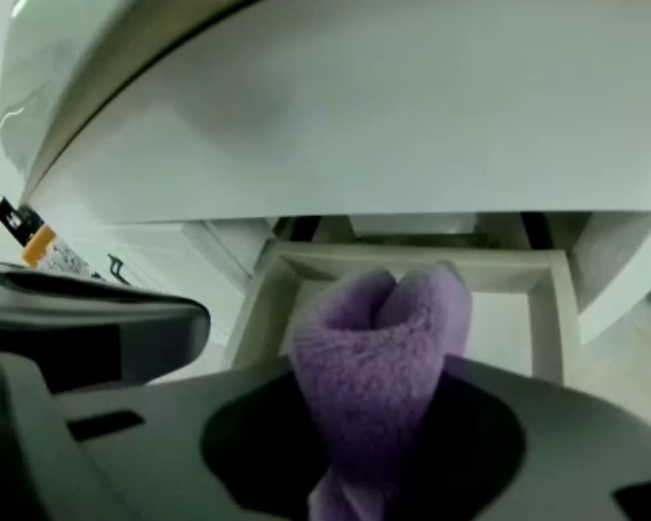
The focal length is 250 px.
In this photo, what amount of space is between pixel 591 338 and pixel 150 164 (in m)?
0.380

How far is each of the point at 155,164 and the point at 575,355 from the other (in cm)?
27.7

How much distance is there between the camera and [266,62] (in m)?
0.065

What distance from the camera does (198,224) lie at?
0.187m

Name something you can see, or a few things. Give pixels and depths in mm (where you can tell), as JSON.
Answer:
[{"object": "open white drawer", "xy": [547, 289], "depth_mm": 136}, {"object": "fuzzy purple cloth", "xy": [379, 363]}]

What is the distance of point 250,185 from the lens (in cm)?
11.8

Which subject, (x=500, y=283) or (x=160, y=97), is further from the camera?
(x=500, y=283)

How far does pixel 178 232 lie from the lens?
18.4cm

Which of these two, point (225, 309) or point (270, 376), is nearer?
point (270, 376)

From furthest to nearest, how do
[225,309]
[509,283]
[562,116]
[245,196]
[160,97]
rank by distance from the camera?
[225,309]
[509,283]
[245,196]
[160,97]
[562,116]

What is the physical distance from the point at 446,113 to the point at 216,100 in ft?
0.278

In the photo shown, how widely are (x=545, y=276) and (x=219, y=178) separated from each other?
0.221m

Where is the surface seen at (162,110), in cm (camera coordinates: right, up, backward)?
(-7.6, 6.3, -9.2)

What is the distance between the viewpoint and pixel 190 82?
7.7 cm

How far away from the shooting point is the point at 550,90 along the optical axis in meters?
0.042

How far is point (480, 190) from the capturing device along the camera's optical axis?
8.1 centimetres

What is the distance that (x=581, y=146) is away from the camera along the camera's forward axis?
0.050 meters

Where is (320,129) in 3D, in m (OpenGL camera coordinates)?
(-0.003, 0.046, -0.081)
